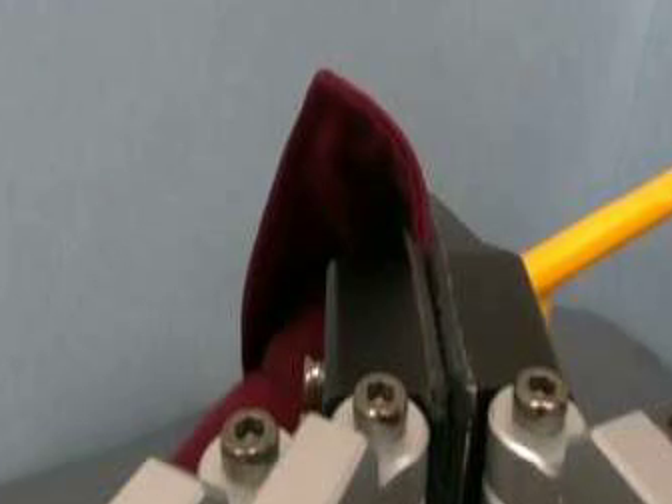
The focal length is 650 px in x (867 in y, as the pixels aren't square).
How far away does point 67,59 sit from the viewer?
0.428 meters

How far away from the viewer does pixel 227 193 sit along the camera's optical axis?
1.705 ft

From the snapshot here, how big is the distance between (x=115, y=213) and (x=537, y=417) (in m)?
0.441

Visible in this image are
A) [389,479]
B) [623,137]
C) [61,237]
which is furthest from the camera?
[623,137]

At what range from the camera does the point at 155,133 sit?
0.475 meters

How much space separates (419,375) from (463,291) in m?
0.018

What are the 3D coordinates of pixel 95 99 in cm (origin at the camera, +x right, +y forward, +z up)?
(-16.6, 44.7, 7.9)

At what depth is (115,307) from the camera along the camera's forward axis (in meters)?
0.515

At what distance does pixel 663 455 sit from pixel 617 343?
2.071 feet

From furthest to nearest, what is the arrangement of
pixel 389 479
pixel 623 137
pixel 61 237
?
pixel 623 137, pixel 61 237, pixel 389 479

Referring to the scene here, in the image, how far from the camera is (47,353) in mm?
503

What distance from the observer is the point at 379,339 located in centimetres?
10.7

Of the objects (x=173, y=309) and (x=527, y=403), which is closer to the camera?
(x=527, y=403)

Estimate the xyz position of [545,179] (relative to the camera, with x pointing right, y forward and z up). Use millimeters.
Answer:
(216, 670, 57)

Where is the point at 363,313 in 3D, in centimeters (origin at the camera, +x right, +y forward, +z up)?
(0.4, 11.1, -0.8)

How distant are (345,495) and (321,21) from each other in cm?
44.9

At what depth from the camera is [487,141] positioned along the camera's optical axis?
61.7 centimetres

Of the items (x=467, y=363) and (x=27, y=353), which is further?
(x=27, y=353)

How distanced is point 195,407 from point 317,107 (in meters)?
0.483

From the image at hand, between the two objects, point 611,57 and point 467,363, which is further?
point 611,57

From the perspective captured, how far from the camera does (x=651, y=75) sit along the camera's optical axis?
616mm

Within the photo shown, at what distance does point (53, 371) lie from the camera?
0.511m
